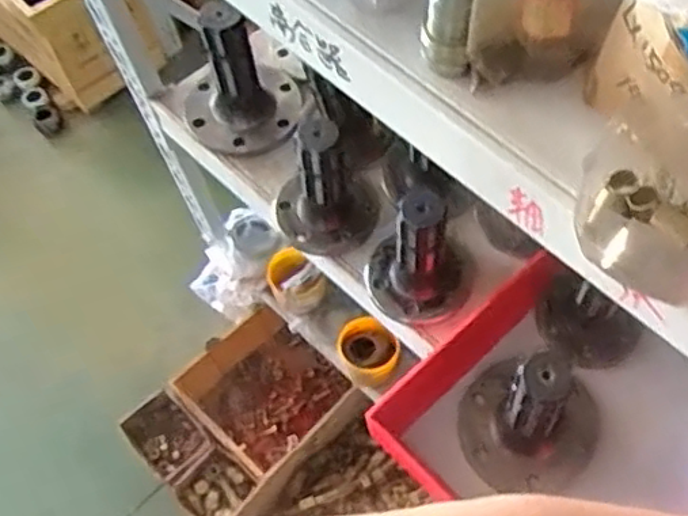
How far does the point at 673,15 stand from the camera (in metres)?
0.321

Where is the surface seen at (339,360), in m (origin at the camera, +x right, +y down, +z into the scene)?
(-0.001, 0.149, 1.118)

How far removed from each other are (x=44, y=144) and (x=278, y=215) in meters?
1.117

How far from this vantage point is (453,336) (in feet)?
2.381

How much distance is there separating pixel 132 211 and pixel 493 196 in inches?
55.51

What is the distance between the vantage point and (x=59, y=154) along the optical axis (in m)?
1.799

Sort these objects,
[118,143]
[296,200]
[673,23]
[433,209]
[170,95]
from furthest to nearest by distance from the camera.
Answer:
[118,143], [170,95], [296,200], [433,209], [673,23]

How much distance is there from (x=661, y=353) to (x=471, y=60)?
1.489ft

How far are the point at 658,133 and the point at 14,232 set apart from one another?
1.678 m

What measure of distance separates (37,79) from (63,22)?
7.67 inches

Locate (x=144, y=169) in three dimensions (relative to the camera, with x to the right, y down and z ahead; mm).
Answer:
(-419, -190, 1772)

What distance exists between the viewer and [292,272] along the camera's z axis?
3.817 feet

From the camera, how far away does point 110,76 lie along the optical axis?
1783 mm

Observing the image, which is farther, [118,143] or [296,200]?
[118,143]

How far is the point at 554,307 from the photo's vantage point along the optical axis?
722 mm

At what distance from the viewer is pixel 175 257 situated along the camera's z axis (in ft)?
5.829

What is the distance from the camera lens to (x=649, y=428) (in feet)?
2.270

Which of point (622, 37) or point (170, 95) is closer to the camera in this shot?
point (622, 37)

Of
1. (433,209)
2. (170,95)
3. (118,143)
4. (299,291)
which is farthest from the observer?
(118,143)

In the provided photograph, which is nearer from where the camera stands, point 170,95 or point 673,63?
point 673,63

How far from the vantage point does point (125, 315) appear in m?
1.815

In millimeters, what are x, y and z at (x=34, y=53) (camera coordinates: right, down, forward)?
(-640, -431, 1785)

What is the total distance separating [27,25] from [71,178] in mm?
317
